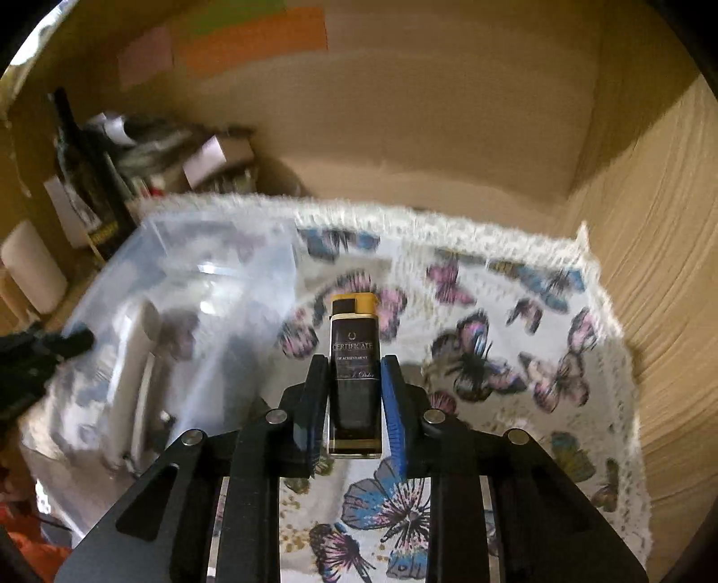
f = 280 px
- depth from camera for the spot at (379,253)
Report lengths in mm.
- 258 millimeters
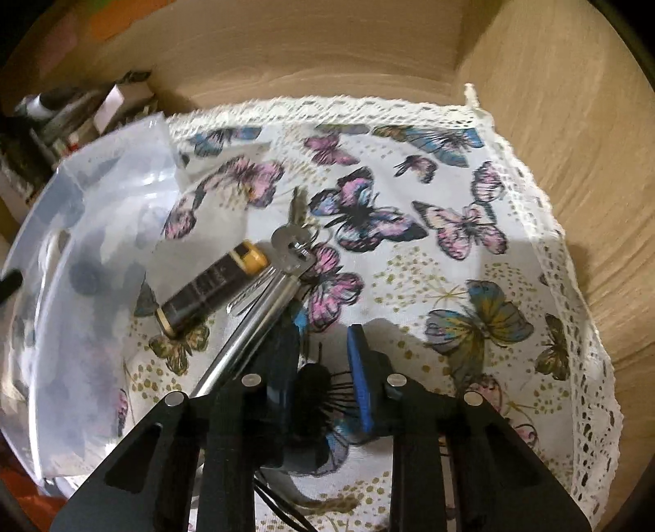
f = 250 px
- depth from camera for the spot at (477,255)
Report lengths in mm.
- 141 millimeters
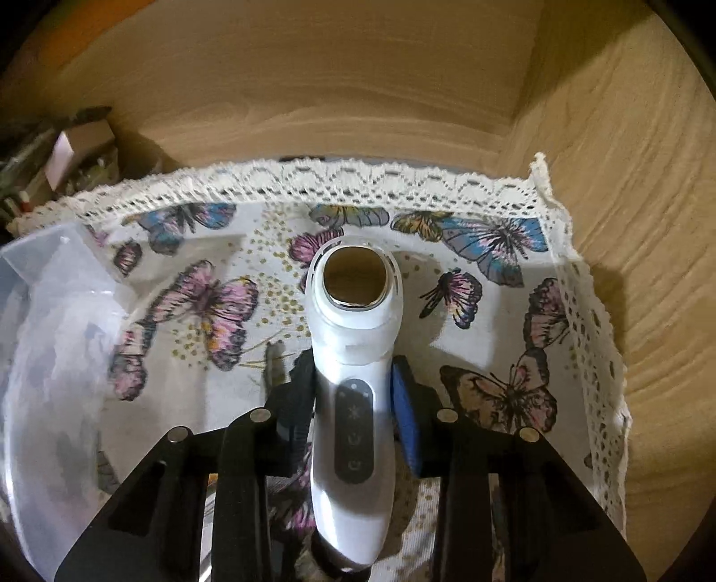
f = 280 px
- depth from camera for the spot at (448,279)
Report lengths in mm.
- 153 millimeters
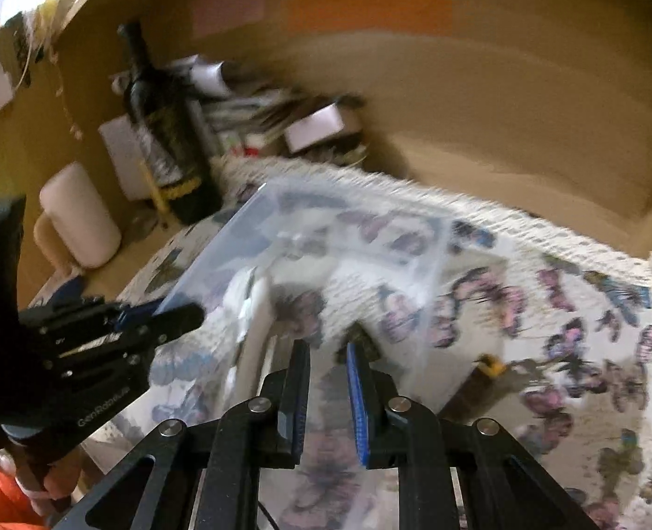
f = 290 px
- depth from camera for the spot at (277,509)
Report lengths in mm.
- 124 millimeters
